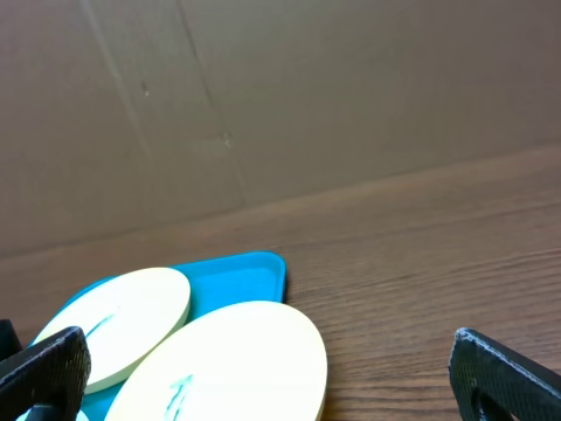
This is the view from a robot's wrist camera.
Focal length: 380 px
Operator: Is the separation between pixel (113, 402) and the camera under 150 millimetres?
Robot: no
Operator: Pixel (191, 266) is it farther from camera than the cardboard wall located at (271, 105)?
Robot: no
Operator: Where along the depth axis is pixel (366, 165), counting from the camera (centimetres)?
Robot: about 60.2 centimetres
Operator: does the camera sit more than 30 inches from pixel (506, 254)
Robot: no
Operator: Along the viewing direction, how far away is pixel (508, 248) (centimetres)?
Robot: about 37.9 centimetres
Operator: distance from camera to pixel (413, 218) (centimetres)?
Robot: about 47.8 centimetres
